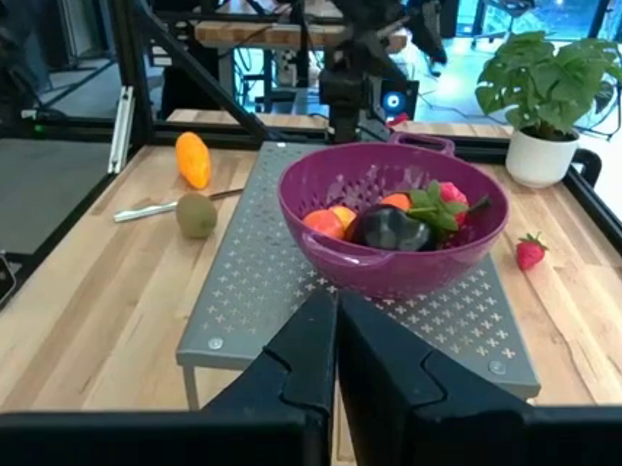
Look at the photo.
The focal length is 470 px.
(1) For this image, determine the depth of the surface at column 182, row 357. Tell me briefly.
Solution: 28.4 centimetres.
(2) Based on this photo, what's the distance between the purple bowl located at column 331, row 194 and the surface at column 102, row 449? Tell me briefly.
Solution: Around 33.4 centimetres, point to point.
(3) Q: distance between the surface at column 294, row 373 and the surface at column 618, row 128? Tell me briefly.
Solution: Just about 401.4 centimetres.
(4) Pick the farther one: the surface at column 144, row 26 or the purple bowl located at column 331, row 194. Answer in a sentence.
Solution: My answer is the surface at column 144, row 26.
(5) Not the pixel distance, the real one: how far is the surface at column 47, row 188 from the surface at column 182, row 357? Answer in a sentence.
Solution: It's about 245.9 centimetres.
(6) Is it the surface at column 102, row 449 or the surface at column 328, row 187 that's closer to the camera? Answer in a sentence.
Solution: The surface at column 102, row 449 is closer to the camera.
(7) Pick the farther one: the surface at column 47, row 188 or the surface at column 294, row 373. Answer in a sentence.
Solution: The surface at column 47, row 188 is further.
